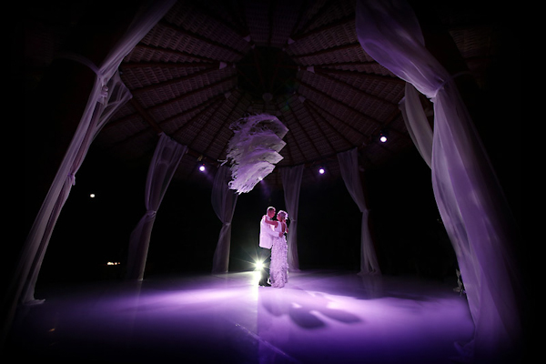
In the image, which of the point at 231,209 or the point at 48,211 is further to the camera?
the point at 231,209

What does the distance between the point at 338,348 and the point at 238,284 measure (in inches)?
125

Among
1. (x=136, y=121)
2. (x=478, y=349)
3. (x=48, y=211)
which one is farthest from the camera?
(x=136, y=121)

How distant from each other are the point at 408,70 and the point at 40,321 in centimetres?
365

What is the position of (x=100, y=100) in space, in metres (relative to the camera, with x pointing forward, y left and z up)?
(2.25, 1.76, 0.83)

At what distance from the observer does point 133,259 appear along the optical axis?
4637 millimetres

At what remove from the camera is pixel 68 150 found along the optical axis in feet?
5.03

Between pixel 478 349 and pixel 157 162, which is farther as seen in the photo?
pixel 157 162

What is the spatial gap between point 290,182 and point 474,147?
5.64 metres

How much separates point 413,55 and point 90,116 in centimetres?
263

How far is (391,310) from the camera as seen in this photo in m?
2.07

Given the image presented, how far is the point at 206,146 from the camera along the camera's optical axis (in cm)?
624

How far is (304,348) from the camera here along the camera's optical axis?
126 centimetres

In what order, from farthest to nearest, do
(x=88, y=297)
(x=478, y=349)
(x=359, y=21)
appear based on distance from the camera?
(x=88, y=297)
(x=359, y=21)
(x=478, y=349)

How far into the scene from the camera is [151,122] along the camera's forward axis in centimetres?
503

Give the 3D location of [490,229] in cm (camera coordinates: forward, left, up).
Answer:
(133, -131, -29)

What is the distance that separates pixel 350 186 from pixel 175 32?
5.15m

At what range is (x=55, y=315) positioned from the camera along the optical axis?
196 centimetres

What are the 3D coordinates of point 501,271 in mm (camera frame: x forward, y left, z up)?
(1235, -1283, -503)

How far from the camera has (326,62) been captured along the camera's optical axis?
4.14 metres

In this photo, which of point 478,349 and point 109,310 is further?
point 109,310

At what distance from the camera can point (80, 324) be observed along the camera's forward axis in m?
1.71

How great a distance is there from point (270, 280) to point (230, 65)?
416 cm
